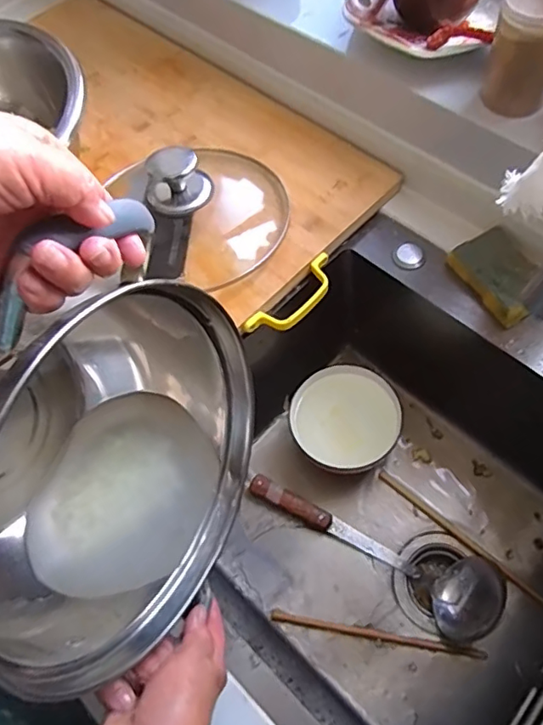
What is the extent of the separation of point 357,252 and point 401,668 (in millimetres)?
468

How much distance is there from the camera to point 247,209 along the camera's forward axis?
2.133ft

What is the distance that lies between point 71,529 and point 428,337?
1.727 ft

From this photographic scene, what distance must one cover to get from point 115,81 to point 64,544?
62.3cm

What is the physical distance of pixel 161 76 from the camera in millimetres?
759

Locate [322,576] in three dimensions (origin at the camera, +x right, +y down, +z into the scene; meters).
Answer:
(0.061, 0.254, 0.650)

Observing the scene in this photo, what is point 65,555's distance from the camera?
1.422ft

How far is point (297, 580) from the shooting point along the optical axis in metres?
0.649

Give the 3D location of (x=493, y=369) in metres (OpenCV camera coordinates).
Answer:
(0.309, 0.010, 0.742)

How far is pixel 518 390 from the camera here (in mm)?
729

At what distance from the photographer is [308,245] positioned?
1.948ft

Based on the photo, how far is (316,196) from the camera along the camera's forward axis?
24.77 inches

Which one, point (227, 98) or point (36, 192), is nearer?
point (36, 192)

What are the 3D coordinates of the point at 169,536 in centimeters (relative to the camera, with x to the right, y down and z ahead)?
(-7.9, 13.7, 43.8)

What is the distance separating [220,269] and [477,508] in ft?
1.386

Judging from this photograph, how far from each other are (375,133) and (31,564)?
1.847 feet

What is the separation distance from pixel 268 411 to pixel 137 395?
0.266 metres

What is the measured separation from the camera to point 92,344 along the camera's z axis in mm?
377

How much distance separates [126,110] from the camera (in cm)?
73.6

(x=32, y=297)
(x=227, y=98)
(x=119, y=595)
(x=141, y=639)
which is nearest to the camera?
(x=32, y=297)

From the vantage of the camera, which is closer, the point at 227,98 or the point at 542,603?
the point at 542,603

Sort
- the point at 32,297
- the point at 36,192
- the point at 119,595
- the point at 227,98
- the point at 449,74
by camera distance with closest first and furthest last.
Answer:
1. the point at 36,192
2. the point at 32,297
3. the point at 119,595
4. the point at 449,74
5. the point at 227,98

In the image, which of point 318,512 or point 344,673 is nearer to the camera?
point 344,673
